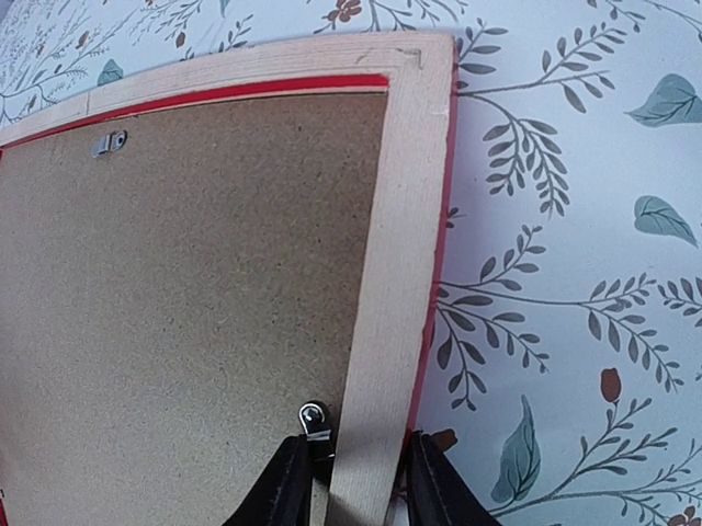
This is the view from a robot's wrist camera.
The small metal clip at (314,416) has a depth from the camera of 3.8 inches.
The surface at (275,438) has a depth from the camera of 3.9 inches.
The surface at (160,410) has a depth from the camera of 4.4 inches.
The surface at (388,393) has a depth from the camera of 3.4 inches.
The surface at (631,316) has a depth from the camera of 3.2 inches.
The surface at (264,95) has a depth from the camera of 4.5 inches.
